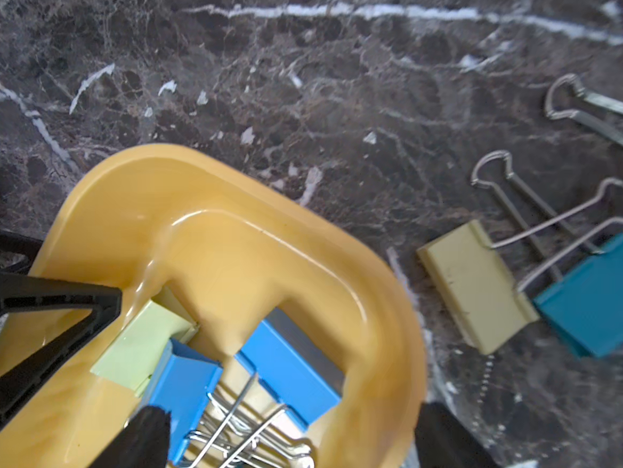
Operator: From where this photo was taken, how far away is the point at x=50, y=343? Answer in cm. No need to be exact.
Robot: 15
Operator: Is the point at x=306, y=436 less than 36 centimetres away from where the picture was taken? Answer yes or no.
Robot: yes
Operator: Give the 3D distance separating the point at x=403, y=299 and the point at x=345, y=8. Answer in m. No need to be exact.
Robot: 0.16
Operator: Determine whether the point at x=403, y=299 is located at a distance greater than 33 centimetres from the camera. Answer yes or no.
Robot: no
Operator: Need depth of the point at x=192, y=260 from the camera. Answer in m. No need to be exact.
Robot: 0.21
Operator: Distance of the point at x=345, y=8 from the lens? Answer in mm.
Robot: 206
